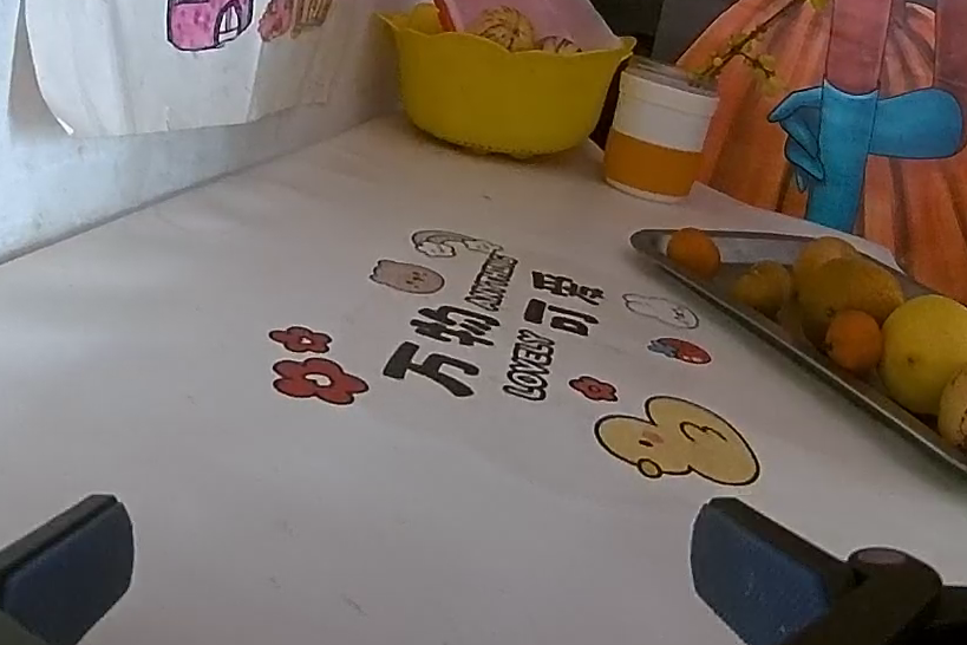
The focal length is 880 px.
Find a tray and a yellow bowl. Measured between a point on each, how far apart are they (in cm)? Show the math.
Tray: at (756, 321), depth: about 40.2 cm
Yellow bowl: at (474, 92), depth: about 65.8 cm
Gap in the image plane: about 20.5 cm
Depth gap = 65.8 - 40.2 = 25.6 cm
Distance = sqrt(gap in the image plane^2 + depth gap^2) = sqrt(20.5^2 + 25.6^2) = 32.8 cm
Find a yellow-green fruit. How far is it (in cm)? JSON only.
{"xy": [933, 332], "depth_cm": 33.4}
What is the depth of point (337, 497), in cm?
22.1
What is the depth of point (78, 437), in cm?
21.6
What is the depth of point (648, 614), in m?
0.198
